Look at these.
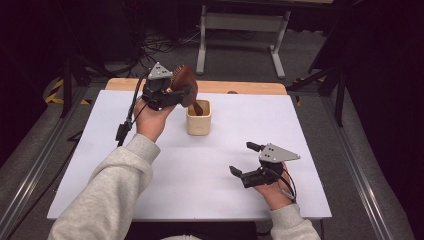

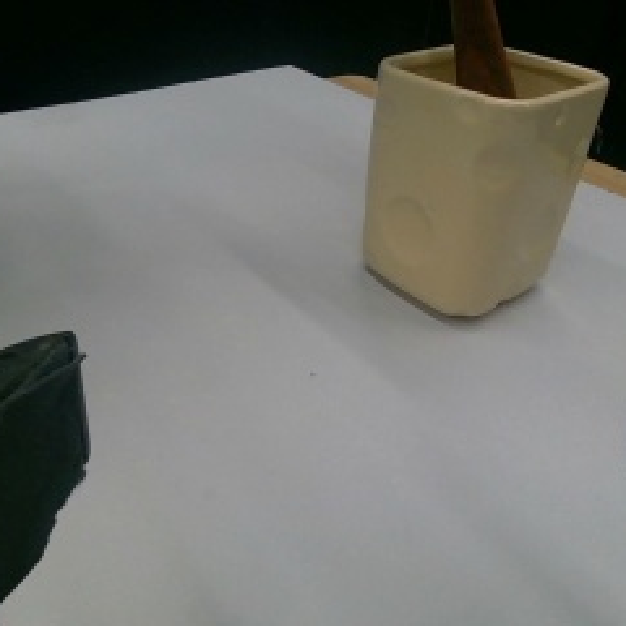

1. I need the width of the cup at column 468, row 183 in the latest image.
9.5 centimeters
